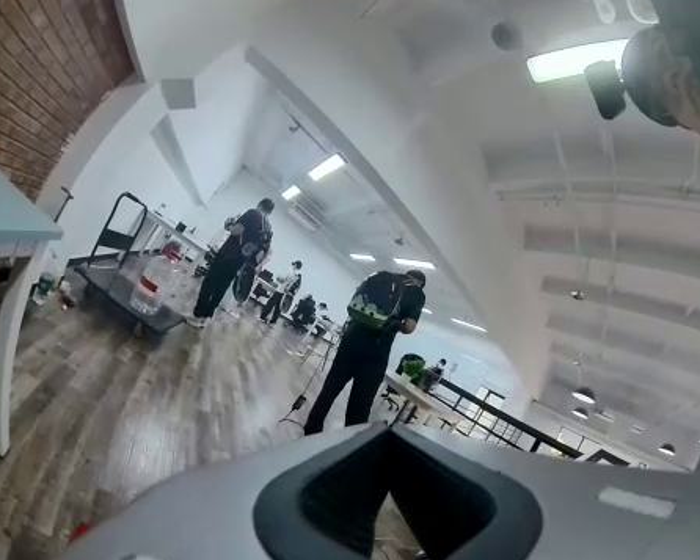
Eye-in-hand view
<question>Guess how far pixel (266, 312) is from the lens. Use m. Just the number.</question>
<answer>4.98</answer>
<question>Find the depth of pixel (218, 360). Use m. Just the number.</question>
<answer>2.14</answer>
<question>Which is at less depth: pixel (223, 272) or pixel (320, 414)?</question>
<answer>pixel (320, 414)</answer>
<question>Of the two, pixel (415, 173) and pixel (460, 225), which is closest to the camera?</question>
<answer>pixel (415, 173)</answer>
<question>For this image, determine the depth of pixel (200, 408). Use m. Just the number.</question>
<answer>1.29</answer>
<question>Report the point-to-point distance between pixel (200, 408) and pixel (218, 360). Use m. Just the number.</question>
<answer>0.91</answer>
